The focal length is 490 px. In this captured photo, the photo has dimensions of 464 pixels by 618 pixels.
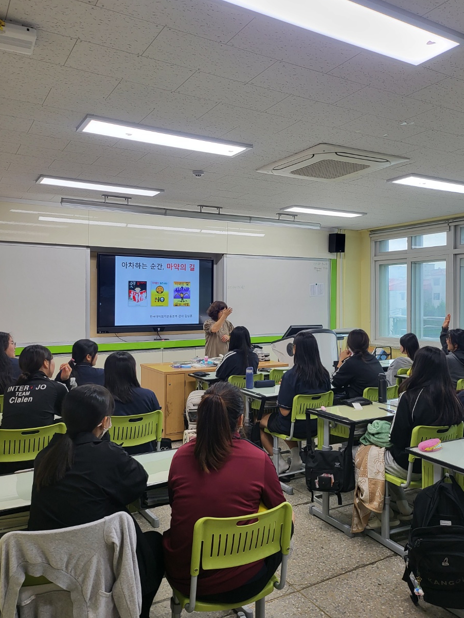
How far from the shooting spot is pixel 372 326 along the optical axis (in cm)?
871

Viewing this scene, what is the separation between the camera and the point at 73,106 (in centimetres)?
310

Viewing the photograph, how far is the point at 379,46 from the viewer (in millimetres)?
2295

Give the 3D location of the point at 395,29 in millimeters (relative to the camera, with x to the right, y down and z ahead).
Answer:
(724, -1235, 2162)

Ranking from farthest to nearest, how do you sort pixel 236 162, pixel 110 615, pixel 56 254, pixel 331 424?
pixel 56 254 → pixel 236 162 → pixel 331 424 → pixel 110 615

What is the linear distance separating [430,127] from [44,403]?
10.6 ft

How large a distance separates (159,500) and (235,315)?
5.52 metres

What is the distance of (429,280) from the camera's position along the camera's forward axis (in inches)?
306

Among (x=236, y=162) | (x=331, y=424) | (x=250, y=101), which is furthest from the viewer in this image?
(x=236, y=162)

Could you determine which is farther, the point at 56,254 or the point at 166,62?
the point at 56,254

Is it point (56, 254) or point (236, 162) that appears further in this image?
point (56, 254)

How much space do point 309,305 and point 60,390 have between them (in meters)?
5.78

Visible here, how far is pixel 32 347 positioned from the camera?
317 centimetres

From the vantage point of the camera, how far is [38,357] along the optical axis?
317 cm

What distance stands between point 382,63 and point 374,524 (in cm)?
274

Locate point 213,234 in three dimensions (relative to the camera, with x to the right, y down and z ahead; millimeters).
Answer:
(-276, -1131, 7419)

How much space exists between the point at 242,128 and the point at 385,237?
17.9ft

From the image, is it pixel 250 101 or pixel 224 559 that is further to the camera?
pixel 250 101

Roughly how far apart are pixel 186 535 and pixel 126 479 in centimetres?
30

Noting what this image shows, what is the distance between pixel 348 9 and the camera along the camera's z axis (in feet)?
6.58

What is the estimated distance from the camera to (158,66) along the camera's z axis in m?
2.57

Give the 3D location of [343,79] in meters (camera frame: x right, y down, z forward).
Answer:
(0.61, -1.26, 2.70)

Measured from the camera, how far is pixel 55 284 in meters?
6.33
